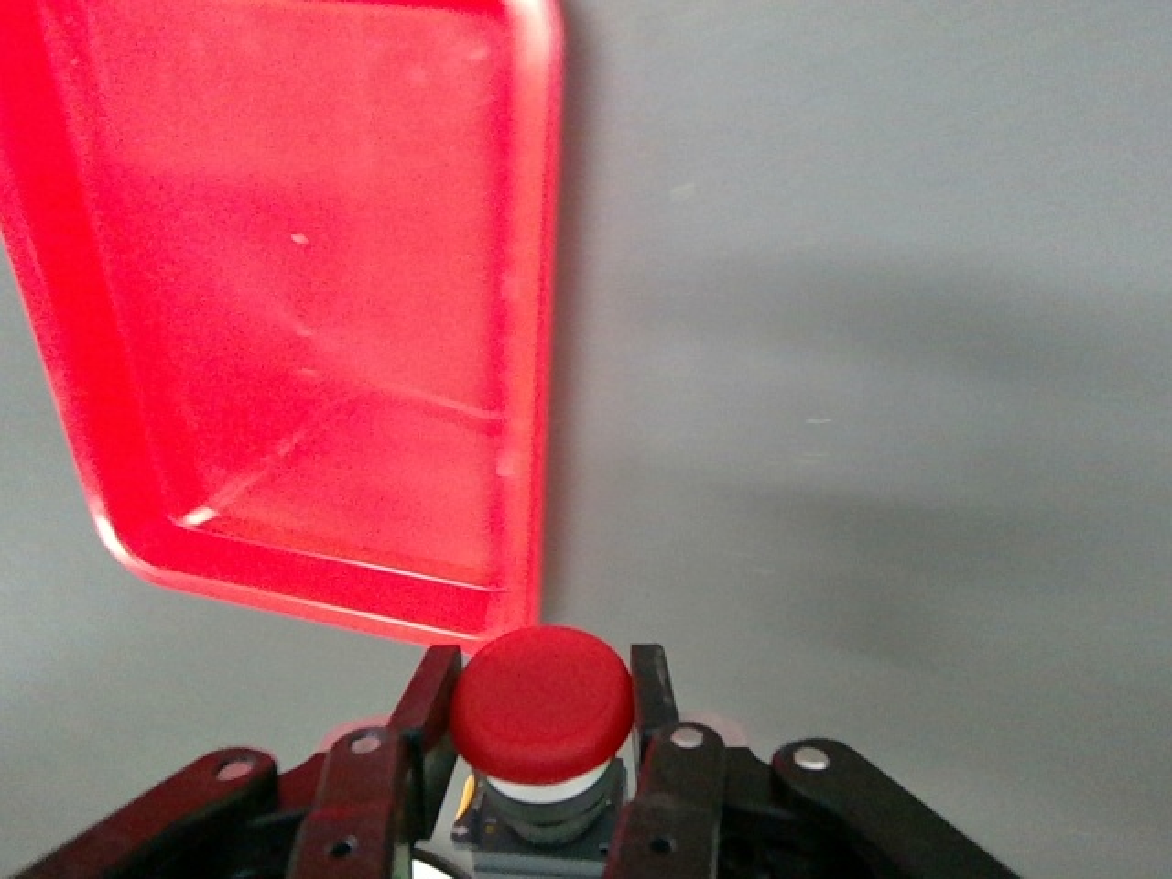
From the image, the width of the red-capped button is estimated at 3.4 cm.
The picture puts the red-capped button at a depth of 13.0 cm.
